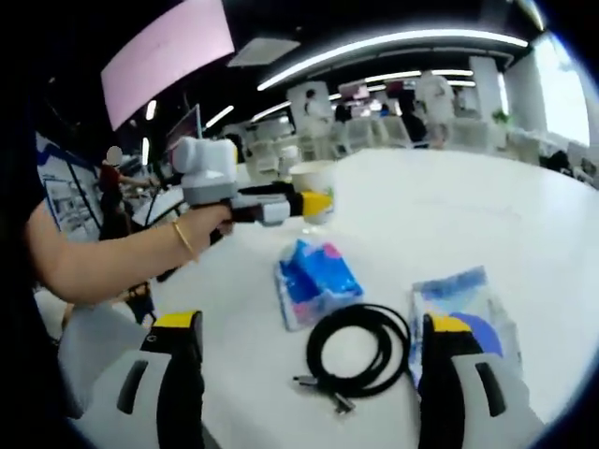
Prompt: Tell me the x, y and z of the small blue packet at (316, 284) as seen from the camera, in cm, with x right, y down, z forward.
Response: (0.9, 6.8, 23.0)

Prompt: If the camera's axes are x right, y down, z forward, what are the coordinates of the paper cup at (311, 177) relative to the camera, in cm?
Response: (0.3, -6.4, 24.9)

